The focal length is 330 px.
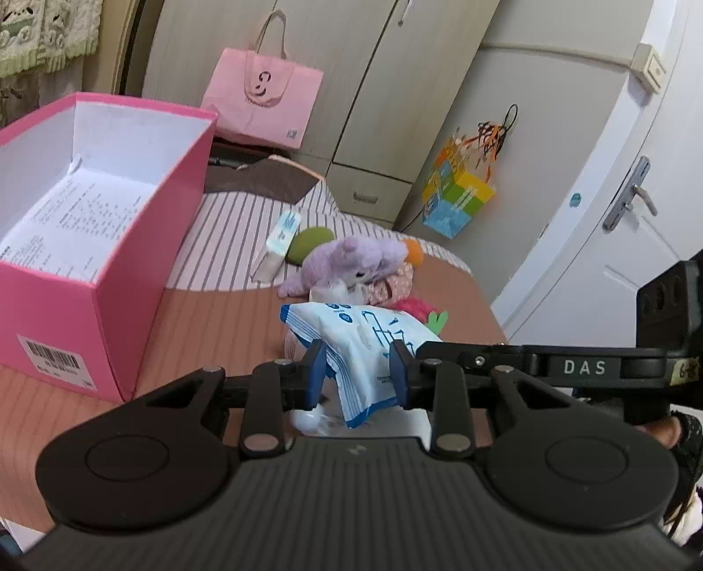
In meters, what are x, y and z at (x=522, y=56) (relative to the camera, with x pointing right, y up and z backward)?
(0.518, 0.665, -0.755)

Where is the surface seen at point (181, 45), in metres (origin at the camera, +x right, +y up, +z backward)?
(-0.526, 0.684, -0.710)

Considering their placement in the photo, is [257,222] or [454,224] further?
[454,224]

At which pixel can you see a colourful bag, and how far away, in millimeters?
(457, 198), 811 millimeters

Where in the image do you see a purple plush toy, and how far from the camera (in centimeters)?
(347, 264), 25.6 centimeters

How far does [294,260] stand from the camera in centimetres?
33.5

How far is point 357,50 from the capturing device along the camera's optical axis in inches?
34.05

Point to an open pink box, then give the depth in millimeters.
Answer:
[101, 246], 241 millimeters

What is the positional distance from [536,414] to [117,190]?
16.81 inches

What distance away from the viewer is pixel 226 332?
24.4cm

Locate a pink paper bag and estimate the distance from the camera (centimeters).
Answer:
(264, 101), 80.6 centimeters

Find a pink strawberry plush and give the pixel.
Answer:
[415,310]

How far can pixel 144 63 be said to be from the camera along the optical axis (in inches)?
29.43

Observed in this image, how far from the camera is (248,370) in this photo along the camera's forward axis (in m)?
0.226

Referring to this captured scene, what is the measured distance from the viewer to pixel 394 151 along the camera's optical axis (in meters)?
1.139

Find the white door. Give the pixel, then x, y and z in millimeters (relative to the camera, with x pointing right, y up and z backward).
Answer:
(615, 211), at (637, 147, -605)

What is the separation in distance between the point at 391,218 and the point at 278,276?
1.069m

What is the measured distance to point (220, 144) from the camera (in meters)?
0.846

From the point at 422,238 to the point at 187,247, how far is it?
981 mm

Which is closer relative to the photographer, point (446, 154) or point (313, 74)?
point (313, 74)

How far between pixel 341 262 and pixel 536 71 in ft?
2.916

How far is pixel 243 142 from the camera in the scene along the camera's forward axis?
857 mm

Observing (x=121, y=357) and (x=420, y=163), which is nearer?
(x=121, y=357)
